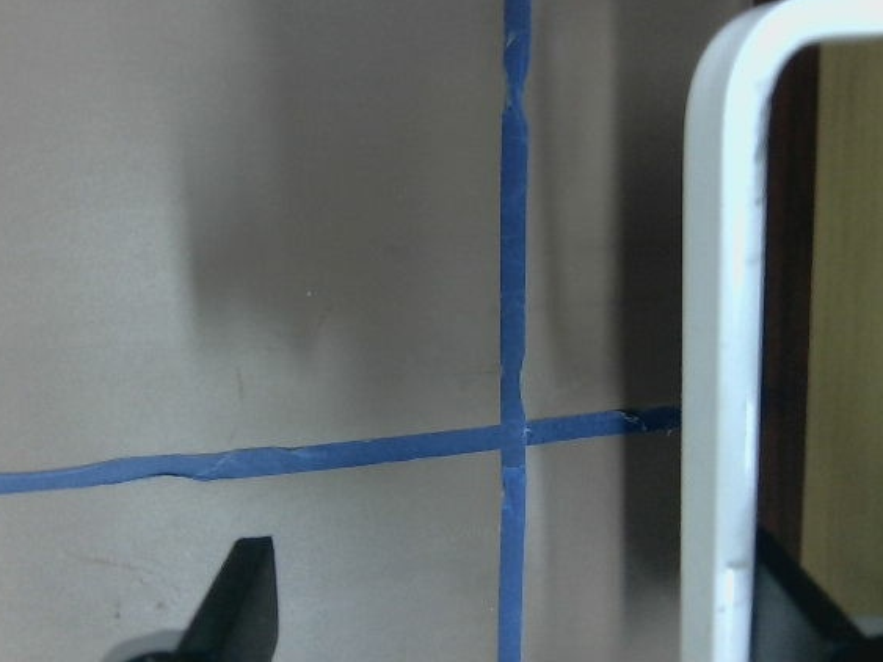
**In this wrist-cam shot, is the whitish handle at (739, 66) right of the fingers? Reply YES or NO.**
YES

